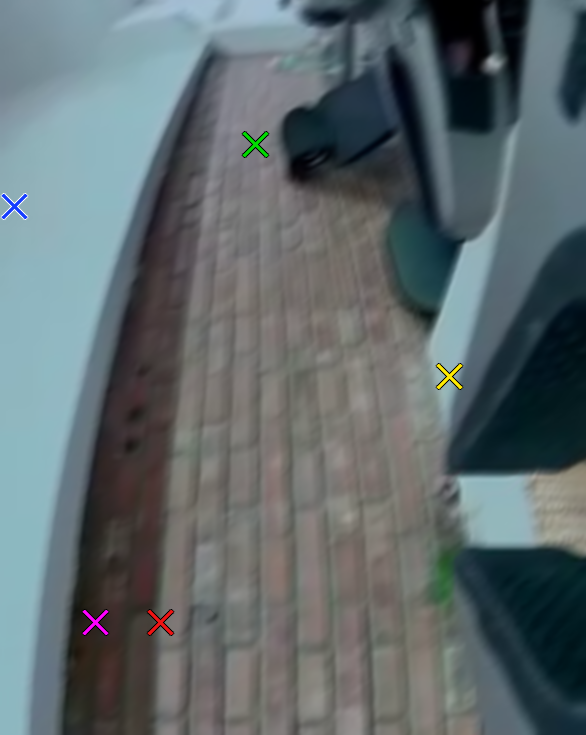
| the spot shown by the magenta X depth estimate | 53.9 cm. |
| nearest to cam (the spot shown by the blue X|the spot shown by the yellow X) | The spot shown by the yellow X. |
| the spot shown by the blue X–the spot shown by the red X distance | 137.0 cm. |
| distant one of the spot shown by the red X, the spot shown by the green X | The spot shown by the green X. |
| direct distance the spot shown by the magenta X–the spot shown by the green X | 167.1 cm. |
